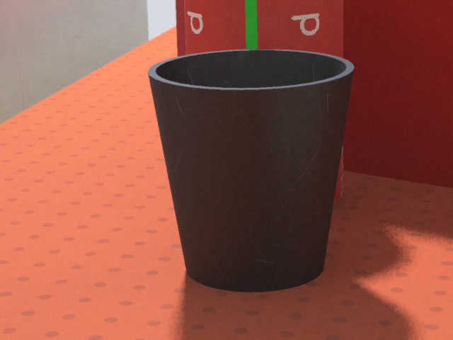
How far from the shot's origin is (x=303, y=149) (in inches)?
18.18

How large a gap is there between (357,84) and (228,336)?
8.74 inches

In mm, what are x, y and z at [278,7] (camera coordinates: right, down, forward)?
(23, -71, 534)

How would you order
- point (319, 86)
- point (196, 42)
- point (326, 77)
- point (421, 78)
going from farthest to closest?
point (421, 78), point (196, 42), point (326, 77), point (319, 86)

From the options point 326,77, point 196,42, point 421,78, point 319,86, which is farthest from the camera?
point 421,78

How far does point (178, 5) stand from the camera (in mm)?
680

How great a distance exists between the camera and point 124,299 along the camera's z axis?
477 millimetres

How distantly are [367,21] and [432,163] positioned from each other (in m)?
0.079

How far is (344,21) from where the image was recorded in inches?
24.47

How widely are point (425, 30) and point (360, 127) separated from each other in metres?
0.064

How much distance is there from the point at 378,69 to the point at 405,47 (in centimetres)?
2.0

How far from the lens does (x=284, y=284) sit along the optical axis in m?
0.483

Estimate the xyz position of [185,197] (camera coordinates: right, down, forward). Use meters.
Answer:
(-0.016, 0.011, 0.479)

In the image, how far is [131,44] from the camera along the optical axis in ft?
4.479

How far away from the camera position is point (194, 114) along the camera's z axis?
0.457 meters

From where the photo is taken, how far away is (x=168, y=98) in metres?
0.465

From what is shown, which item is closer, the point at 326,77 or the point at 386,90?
the point at 326,77

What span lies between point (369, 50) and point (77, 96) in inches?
10.99

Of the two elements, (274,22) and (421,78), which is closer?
(274,22)

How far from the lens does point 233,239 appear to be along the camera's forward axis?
0.473 metres

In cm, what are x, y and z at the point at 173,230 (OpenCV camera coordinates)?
(-2.4, 2.8, 55.7)

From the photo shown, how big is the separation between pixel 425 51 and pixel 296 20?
0.299 ft
